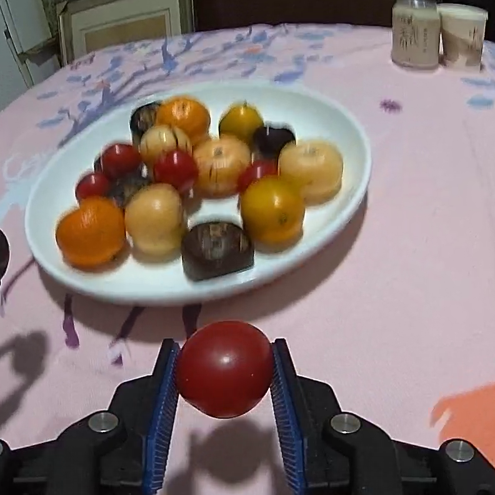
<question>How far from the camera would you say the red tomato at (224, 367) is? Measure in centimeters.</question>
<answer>It's roughly 10.8 centimeters from the lens.</answer>
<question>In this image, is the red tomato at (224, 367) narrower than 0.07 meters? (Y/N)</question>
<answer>Y.</answer>
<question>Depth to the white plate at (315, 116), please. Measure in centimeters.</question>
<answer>Depth: 30.3 centimeters.</answer>
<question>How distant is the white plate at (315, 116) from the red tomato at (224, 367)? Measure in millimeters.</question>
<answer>Roughly 256 millimeters.</answer>
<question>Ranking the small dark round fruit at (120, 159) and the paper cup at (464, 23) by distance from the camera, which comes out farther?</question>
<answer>the paper cup</answer>
